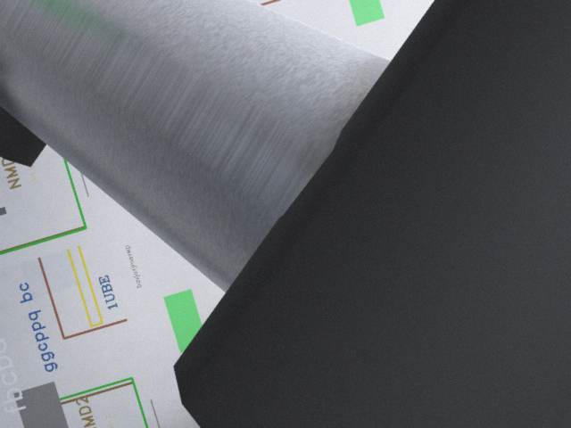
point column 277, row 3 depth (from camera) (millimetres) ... 602
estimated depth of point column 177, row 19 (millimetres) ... 261
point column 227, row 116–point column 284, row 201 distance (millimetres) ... 33
